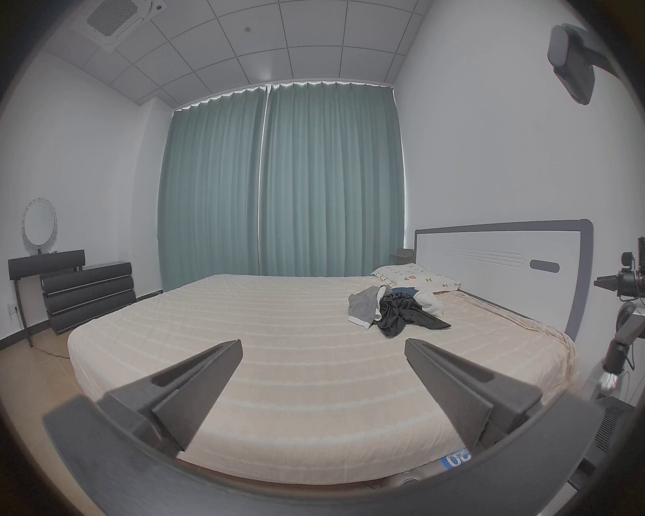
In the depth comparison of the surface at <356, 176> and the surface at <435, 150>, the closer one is the surface at <435, 150>.
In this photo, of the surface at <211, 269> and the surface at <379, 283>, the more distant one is the surface at <211, 269>.
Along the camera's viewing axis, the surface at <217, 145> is 6.0 feet out.
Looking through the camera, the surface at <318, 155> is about 6.0 feet away.
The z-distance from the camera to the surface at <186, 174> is 6.1 feet.
